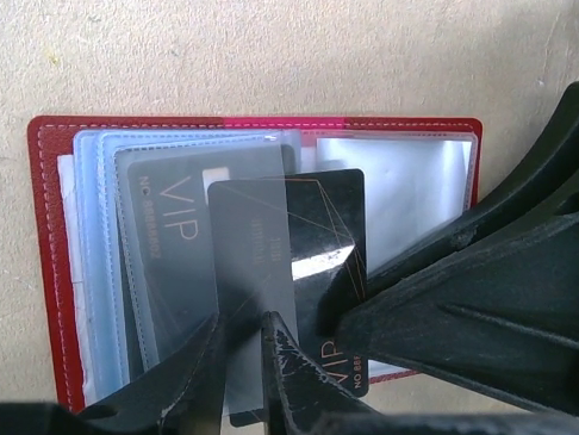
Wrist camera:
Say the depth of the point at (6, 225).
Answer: 13.4 cm
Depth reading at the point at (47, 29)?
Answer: 13.3 cm
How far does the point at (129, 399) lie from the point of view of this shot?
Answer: 7.6 cm
